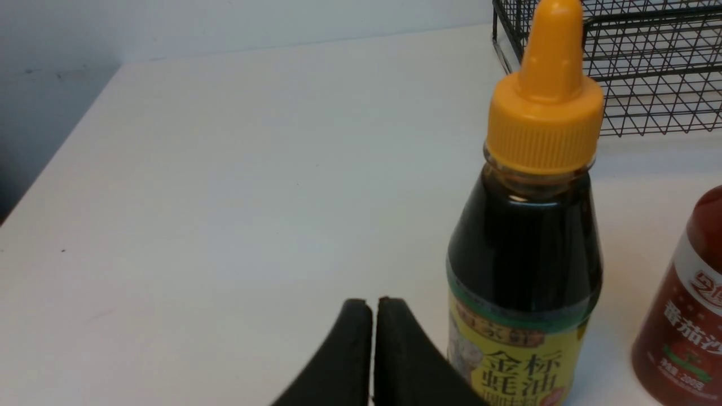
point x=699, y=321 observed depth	188 millimetres.
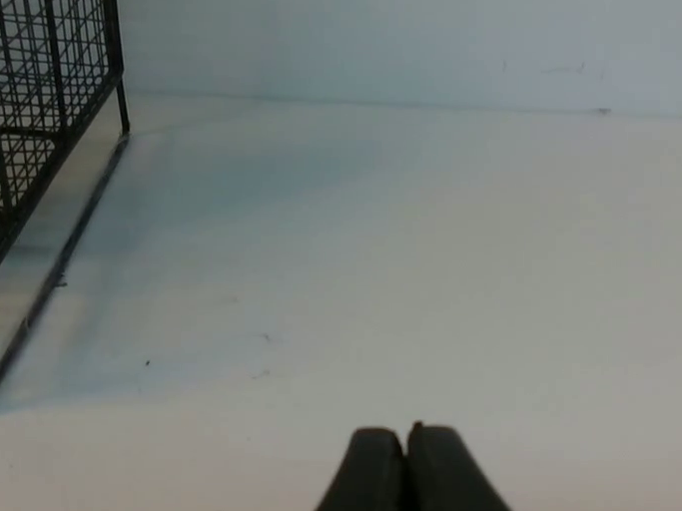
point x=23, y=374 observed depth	376 millimetres.
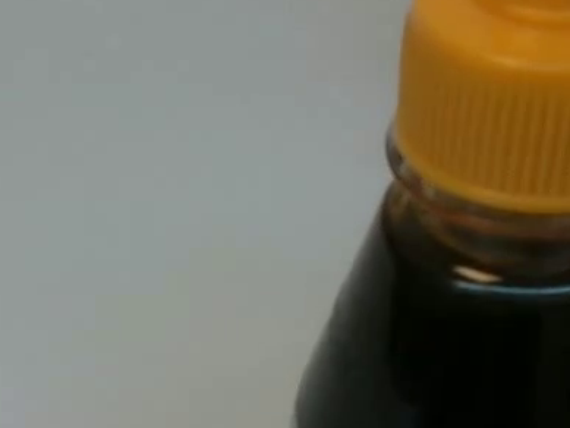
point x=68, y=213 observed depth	367 millimetres.
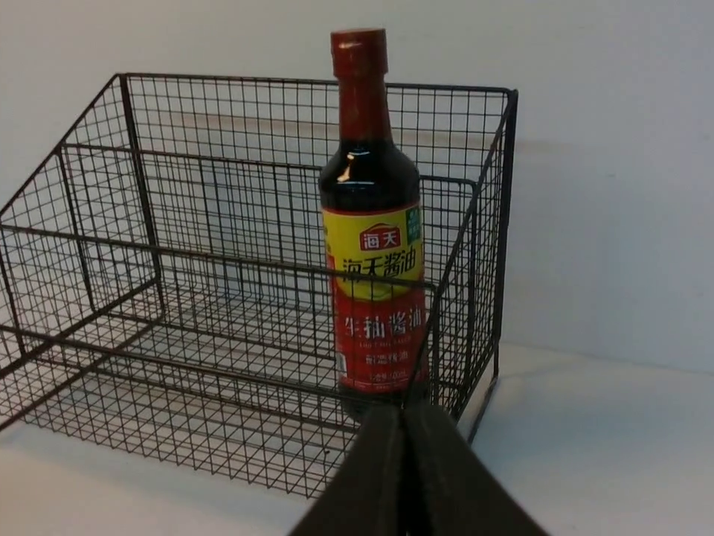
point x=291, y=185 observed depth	632 millimetres.
